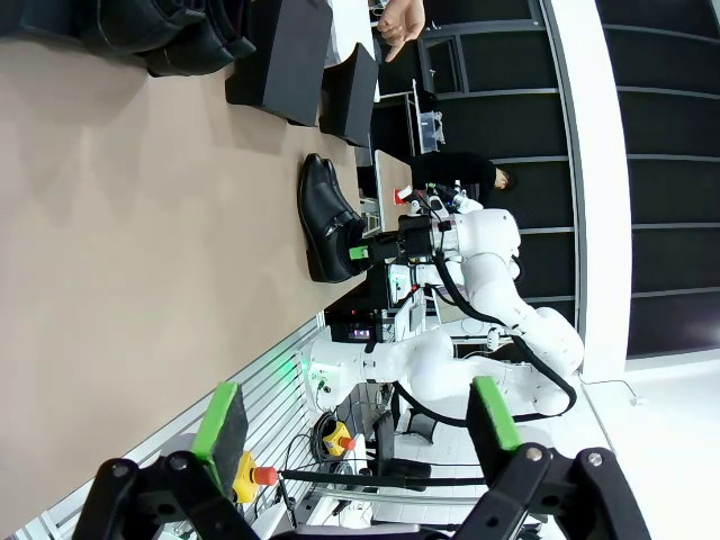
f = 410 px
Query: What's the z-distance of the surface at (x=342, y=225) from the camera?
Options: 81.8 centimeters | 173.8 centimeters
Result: 81.8 centimeters
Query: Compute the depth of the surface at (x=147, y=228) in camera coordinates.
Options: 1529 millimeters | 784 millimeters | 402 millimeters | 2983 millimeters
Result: 402 millimeters
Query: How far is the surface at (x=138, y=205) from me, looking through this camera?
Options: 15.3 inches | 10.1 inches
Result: 15.3 inches
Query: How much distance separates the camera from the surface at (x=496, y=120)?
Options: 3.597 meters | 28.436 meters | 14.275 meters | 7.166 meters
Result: 3.597 meters
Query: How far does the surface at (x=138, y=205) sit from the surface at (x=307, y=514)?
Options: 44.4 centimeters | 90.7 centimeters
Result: 90.7 centimeters
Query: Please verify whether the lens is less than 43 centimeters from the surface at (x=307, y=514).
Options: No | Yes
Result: No
